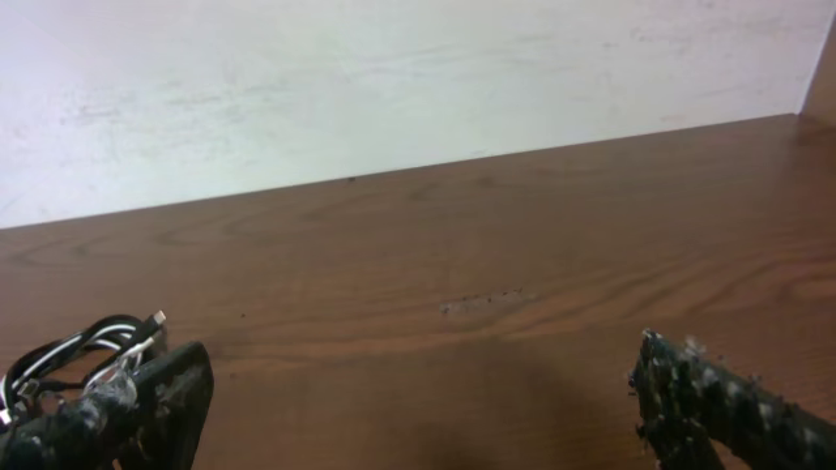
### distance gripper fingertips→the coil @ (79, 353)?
That's about 40.5 cm.

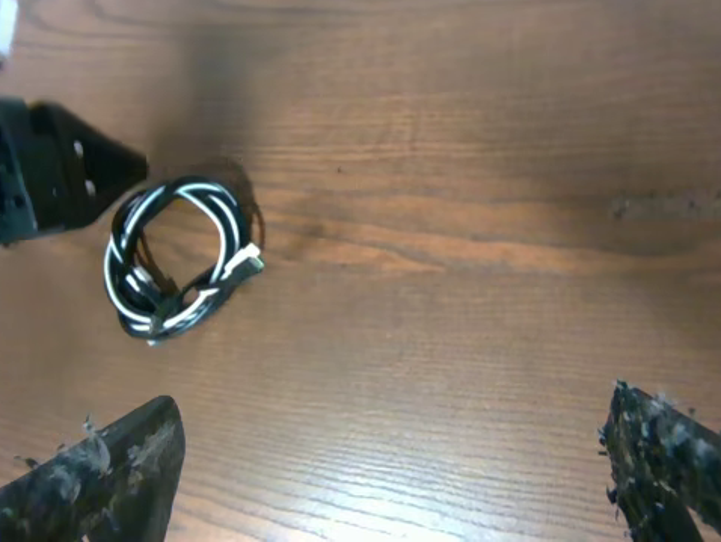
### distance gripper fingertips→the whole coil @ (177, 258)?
That's about 32.0 cm.

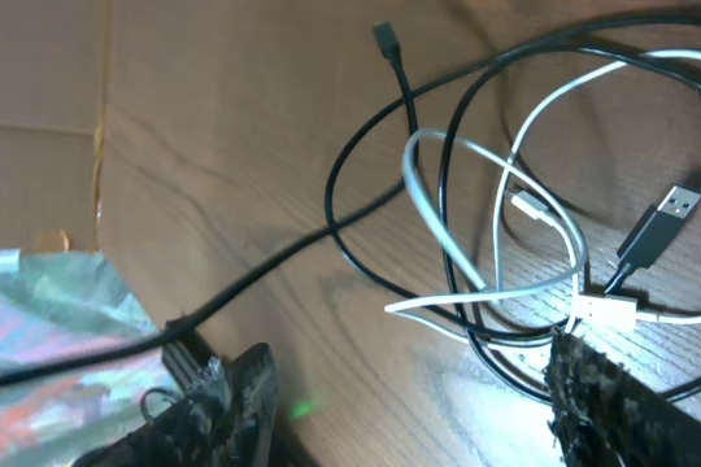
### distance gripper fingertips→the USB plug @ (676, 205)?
That's about 15.4 cm.

